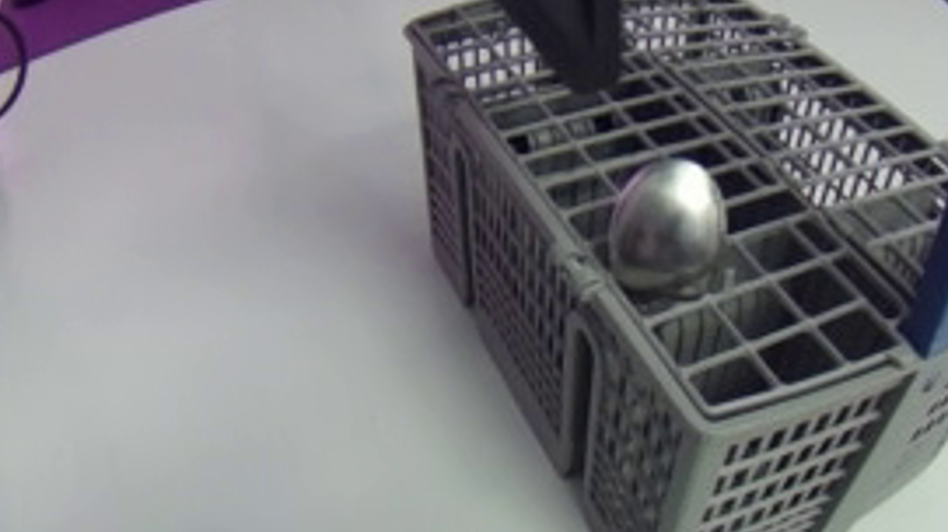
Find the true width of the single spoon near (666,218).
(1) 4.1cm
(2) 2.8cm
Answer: (2) 2.8cm
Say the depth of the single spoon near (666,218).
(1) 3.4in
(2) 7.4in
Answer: (2) 7.4in
